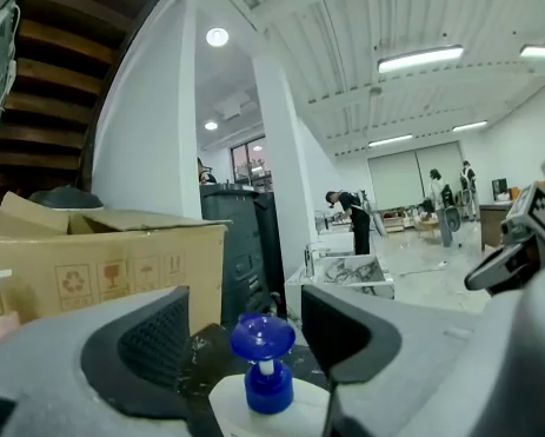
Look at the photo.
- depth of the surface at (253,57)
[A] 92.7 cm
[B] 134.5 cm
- [B]
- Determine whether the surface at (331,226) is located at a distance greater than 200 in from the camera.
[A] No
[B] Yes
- [A]
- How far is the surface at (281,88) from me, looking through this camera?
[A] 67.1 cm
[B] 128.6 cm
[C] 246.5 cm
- [B]
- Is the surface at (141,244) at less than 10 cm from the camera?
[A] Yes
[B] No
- [B]
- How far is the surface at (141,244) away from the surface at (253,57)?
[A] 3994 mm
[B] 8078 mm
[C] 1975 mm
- [C]
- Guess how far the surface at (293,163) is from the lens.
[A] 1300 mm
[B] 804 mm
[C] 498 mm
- [A]
